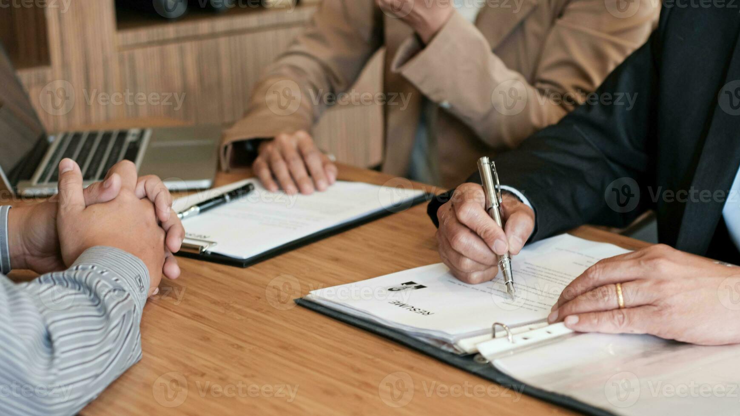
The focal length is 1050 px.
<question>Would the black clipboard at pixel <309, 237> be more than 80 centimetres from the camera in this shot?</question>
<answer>yes</answer>
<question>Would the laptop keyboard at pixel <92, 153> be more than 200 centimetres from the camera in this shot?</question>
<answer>no</answer>
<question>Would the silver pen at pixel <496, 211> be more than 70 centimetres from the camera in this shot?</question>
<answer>yes</answer>
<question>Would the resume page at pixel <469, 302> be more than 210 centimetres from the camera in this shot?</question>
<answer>no</answer>
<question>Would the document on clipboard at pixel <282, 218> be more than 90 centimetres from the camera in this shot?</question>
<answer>yes</answer>
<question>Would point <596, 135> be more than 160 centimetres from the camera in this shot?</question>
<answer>no</answer>
